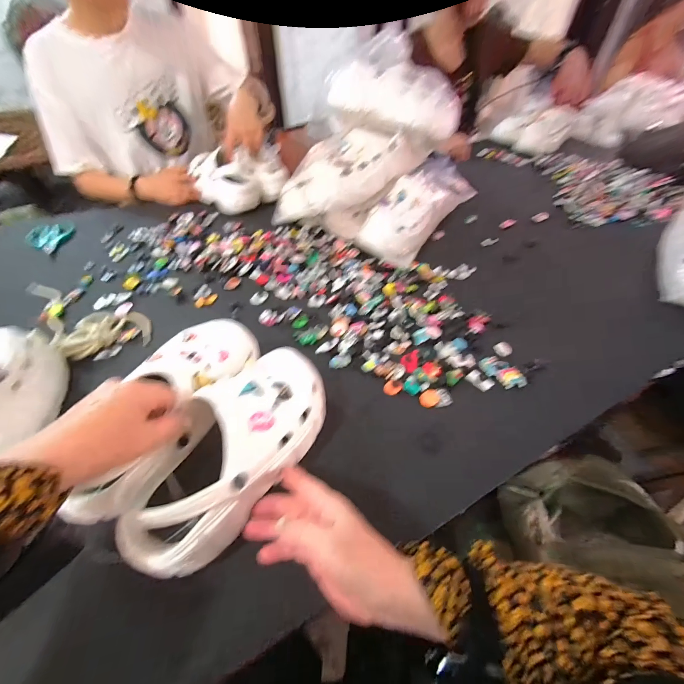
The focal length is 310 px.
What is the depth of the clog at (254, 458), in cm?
33.3
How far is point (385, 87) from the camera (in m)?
0.614
